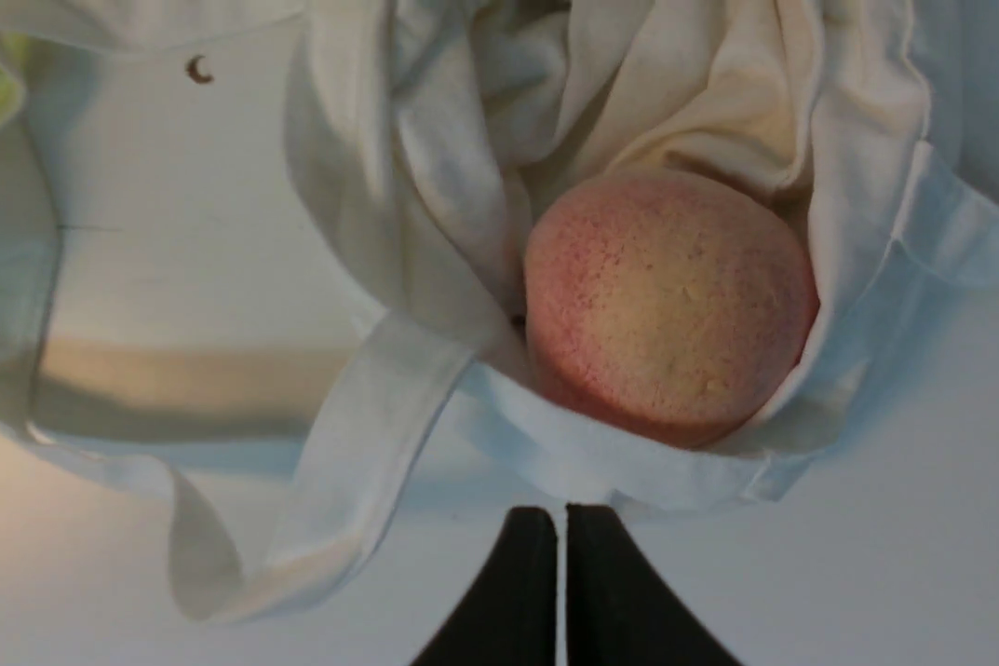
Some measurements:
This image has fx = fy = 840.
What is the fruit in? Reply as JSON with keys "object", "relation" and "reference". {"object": "fruit", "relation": "in", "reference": "cream cloth bag"}
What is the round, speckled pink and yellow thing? It looks like a peach.
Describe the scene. A cream cloth bag with its strap looped out to the left lies on a pale surface, with a round fruit at its opening. The dark tips of a gripper show at the bottom edge, and a bit of something yellow-green is at the upper left.
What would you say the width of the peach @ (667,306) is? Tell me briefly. The physical width of the peach @ (667,306) comes out to 3.0 inches.
